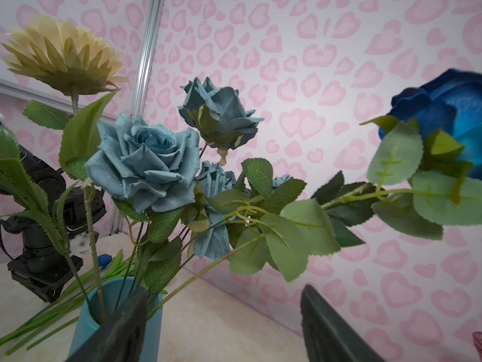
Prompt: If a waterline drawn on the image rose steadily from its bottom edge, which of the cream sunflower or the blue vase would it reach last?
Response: The cream sunflower.

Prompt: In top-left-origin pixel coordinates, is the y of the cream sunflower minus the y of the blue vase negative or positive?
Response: Negative.

